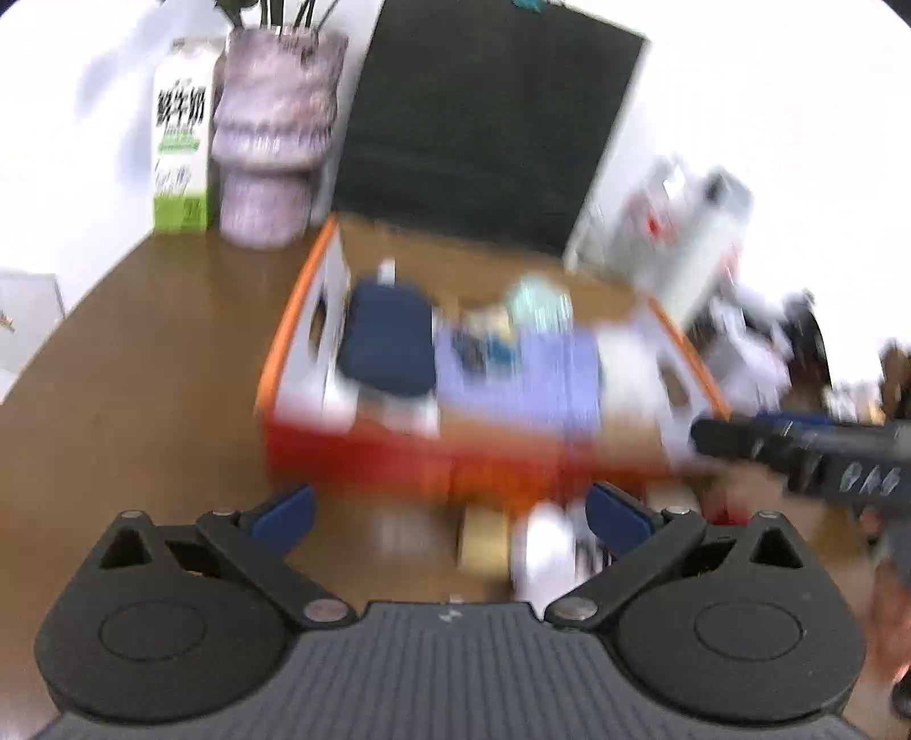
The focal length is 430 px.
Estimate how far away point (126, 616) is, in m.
0.043
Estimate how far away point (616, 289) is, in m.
0.392
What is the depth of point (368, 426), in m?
0.185
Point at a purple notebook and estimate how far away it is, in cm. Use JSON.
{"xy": [524, 375], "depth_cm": 32.5}
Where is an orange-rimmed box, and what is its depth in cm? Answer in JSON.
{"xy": [288, 336], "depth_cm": 21.3}
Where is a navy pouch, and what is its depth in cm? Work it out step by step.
Location: (390, 338)
Edges: (343, 328), (434, 346)
Apparent span = sqrt((434 - 343)^2 + (346 - 328)^2) = 93 px
True span: about 6.5 cm
Distance from the camera = focal length * true span / apparent span = 430 * 6.5 / 93 = 30.1 cm
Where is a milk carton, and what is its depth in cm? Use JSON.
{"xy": [181, 136], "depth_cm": 31.7}
